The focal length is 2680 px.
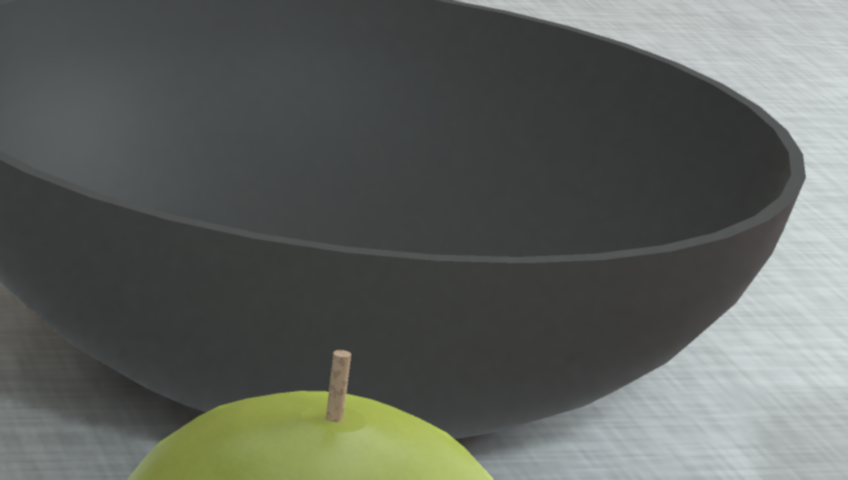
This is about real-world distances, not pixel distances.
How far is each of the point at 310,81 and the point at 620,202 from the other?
0.268 ft

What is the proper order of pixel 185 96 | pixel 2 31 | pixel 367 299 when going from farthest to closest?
1. pixel 185 96
2. pixel 2 31
3. pixel 367 299

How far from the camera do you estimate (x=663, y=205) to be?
595 mm

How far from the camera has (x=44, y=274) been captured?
49.3 centimetres

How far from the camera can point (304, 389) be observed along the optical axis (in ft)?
1.602

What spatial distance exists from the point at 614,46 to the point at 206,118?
96 millimetres

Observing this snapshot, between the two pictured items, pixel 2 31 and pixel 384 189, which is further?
pixel 384 189

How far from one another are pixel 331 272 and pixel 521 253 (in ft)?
0.485

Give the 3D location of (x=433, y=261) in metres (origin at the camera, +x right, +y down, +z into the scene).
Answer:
(0.002, 0.004, 0.465)

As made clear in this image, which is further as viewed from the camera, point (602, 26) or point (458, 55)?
point (602, 26)

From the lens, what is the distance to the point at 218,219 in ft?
2.006

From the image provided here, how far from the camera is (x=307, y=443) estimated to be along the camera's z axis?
37.9cm

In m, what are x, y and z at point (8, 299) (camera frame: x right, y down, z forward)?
(-0.090, 0.013, 0.579)

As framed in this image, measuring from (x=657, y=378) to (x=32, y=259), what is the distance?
15.4 centimetres

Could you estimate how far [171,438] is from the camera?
392mm

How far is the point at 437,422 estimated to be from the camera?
0.503m

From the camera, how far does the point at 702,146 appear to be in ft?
1.945

